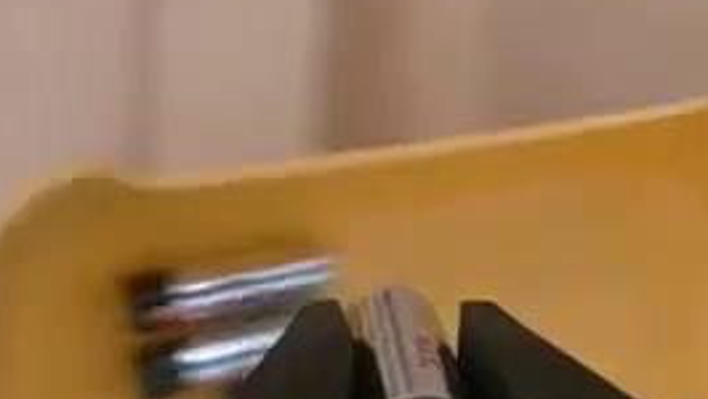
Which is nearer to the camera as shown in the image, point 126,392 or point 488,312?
point 488,312

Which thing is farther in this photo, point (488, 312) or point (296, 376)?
point (488, 312)

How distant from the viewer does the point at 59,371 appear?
7.51 inches

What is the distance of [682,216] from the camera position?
23.4cm

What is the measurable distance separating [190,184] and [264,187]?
17 millimetres

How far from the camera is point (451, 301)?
0.722 ft

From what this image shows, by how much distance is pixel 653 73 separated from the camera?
24.1 centimetres

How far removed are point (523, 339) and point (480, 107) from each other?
0.466 ft

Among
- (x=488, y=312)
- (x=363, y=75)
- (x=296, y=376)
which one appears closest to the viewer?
(x=296, y=376)

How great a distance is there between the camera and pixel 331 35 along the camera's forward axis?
221 mm

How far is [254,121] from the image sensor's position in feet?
0.711

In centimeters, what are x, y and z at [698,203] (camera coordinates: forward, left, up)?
(23.4, -9.3, -0.1)

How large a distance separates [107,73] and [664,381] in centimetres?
16.4

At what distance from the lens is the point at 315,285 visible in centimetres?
20.9

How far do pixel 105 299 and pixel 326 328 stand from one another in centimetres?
11.3

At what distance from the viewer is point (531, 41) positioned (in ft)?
0.764

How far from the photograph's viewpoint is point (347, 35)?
8.75 inches

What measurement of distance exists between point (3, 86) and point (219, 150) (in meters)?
0.053

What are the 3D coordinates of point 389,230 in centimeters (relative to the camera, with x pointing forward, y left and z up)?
(21.8, -0.9, -0.8)

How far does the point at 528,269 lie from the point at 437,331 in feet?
0.422

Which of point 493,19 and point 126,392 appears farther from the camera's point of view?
point 493,19

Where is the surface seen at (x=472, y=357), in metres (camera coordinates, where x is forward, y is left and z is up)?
(0.090, -0.012, -0.016)

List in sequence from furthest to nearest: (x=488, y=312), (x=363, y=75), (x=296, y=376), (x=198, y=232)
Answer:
(x=363, y=75)
(x=198, y=232)
(x=488, y=312)
(x=296, y=376)
